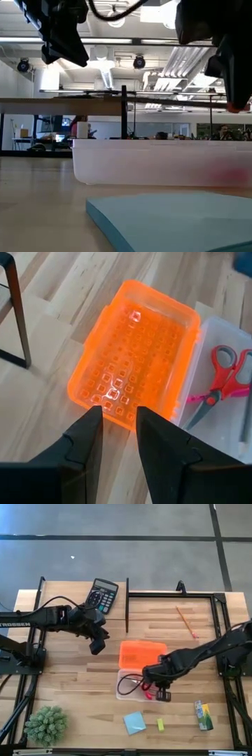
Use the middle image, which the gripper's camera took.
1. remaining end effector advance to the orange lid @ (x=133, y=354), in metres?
Roughly 0.245 m.
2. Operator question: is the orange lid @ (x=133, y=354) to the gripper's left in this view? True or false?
False
